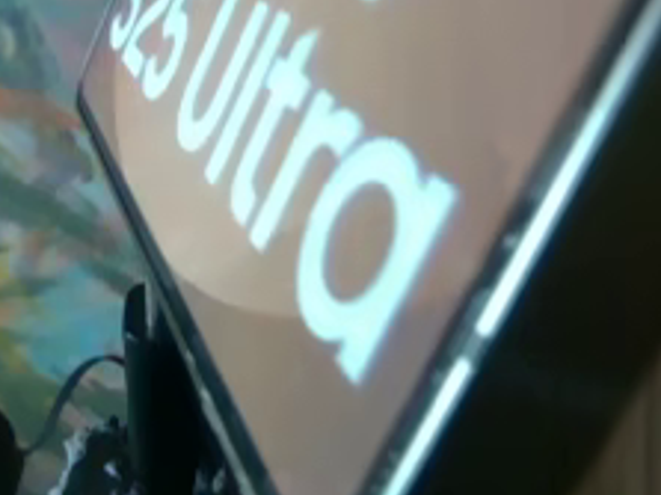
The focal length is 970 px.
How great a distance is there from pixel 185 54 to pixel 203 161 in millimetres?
14

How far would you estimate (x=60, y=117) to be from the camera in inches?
39.30

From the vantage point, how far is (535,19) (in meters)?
0.038

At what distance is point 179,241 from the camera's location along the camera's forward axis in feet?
0.209

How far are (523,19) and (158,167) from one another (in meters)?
0.039

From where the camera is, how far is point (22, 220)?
1.139m

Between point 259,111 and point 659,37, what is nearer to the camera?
point 659,37

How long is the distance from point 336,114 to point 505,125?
1.3 cm

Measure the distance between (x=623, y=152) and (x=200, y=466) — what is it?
0.055 m

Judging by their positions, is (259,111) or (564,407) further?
(259,111)

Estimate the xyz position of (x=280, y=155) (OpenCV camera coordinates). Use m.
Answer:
(-0.003, -0.005, 0.054)

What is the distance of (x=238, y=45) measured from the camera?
0.211 feet

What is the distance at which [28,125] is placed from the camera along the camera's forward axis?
3.320ft

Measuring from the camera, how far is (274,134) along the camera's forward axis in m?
0.055

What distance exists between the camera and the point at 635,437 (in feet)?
1.072

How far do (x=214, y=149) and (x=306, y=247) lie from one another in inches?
0.65

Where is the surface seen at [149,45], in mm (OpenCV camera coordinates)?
(-16, -18, 83)

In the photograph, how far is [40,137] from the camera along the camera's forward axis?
40.40 inches

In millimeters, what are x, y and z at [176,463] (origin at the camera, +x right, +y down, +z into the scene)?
(-13, 18, 83)
